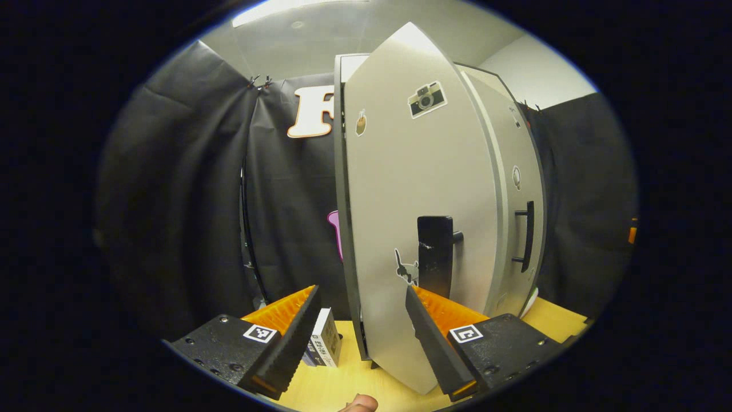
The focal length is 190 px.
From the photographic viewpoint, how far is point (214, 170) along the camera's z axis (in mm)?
466

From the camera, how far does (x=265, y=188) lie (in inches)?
25.41

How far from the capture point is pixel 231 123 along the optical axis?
505mm

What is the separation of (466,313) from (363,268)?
0.232m

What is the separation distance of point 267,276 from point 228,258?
199mm

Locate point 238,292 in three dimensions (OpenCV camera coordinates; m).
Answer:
(-0.493, 0.368, 0.515)

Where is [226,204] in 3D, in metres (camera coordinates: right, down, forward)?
(-0.503, -0.020, 0.523)

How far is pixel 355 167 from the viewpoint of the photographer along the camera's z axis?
304 millimetres

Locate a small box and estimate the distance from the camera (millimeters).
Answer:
(326, 344), 378 millimeters

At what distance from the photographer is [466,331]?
58mm

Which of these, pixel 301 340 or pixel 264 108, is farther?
pixel 264 108

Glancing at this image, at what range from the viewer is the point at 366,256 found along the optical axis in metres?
0.293

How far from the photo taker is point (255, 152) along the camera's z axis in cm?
62.6

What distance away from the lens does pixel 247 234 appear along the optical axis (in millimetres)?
626

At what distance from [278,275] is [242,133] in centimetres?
68.7

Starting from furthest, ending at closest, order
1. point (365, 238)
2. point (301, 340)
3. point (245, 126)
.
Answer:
1. point (245, 126)
2. point (365, 238)
3. point (301, 340)

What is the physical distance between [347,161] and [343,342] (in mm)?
762

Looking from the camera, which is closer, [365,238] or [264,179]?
[365,238]
